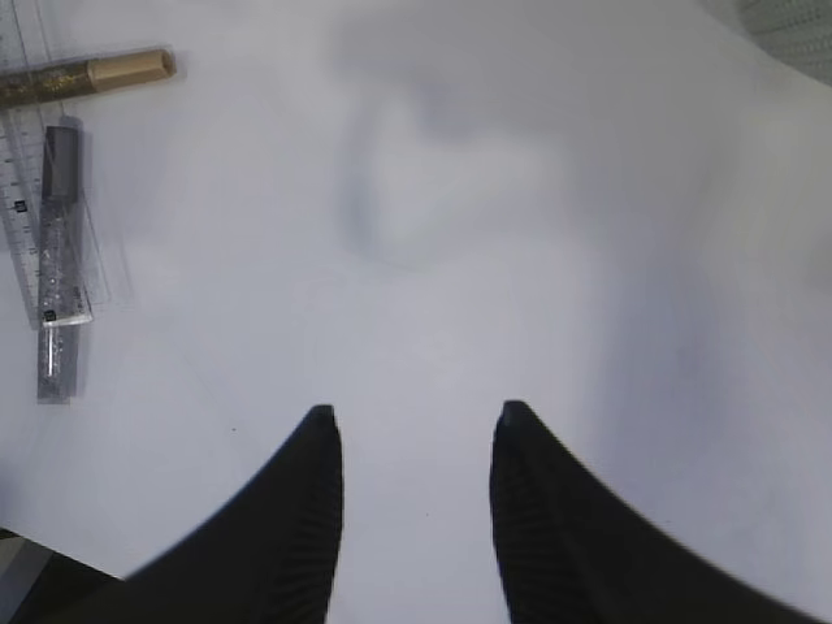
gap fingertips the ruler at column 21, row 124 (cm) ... 25.9
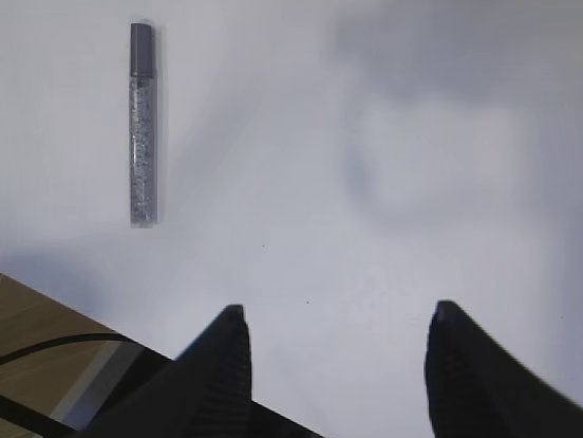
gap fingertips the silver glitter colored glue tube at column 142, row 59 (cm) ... 27.5
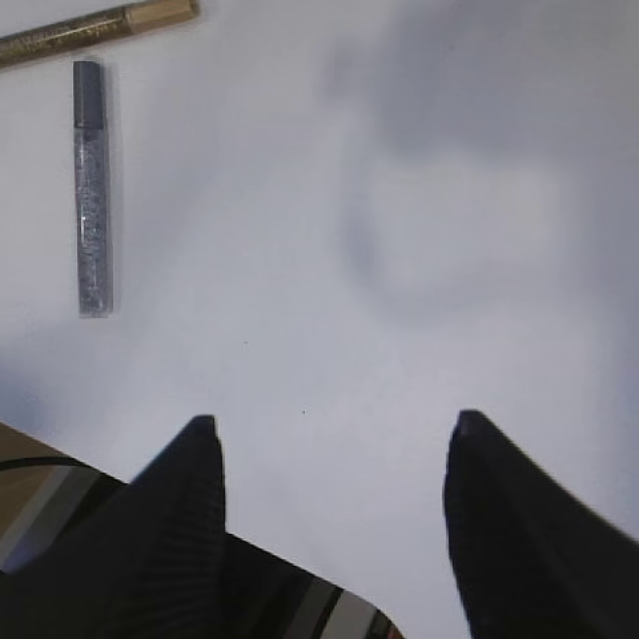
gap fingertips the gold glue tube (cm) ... 30.6
